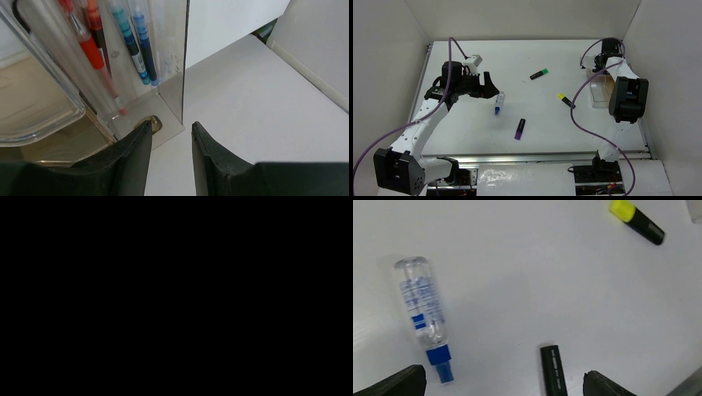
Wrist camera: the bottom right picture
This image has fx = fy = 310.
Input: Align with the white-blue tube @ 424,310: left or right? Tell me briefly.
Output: The white-blue tube @ 424,310? left.
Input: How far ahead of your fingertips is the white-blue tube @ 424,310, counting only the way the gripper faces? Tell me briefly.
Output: That'd be 4.9in.
